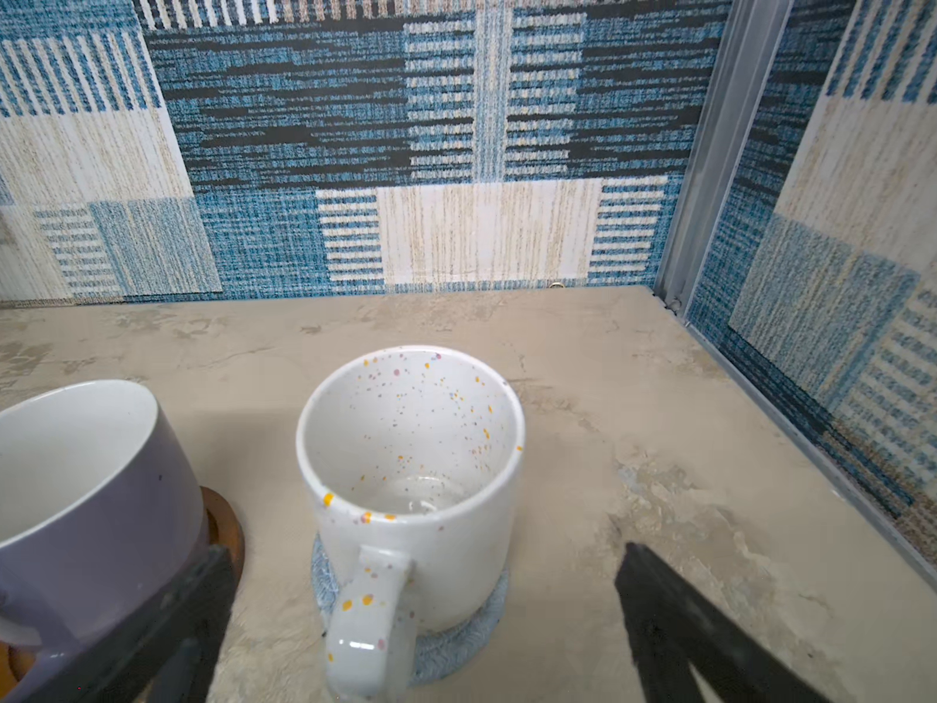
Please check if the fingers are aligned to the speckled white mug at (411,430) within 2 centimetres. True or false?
false
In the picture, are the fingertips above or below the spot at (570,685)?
above
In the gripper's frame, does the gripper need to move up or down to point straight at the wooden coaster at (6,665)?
down
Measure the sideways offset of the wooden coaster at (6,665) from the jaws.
18.9 centimetres to the left
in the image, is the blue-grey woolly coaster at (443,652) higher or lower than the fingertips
lower
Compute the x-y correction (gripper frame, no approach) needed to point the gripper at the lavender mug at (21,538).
13.4 centimetres to the left, 2.2 centimetres down
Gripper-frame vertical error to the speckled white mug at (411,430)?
4.7 centimetres down
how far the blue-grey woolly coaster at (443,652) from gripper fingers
11.4 centimetres
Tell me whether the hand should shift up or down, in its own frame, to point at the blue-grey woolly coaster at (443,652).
down
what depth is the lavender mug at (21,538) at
13.0 centimetres
